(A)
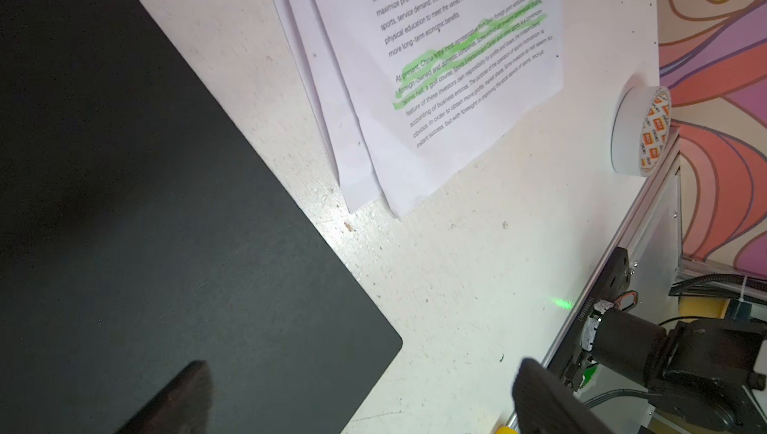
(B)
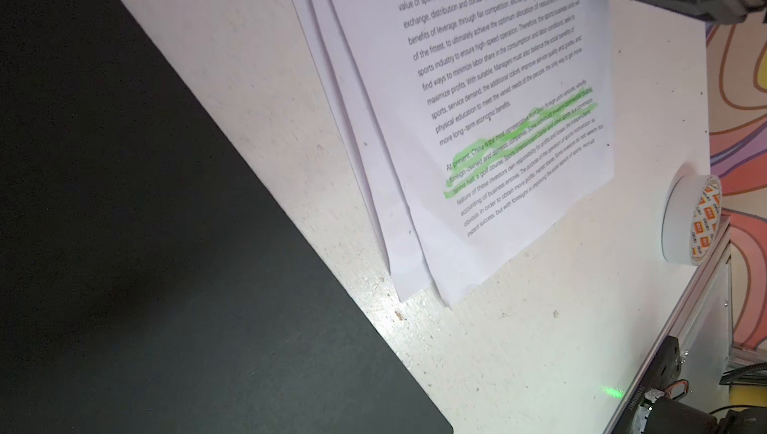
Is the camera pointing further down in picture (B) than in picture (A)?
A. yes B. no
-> B
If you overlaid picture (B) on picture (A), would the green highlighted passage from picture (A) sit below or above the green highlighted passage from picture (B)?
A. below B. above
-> B
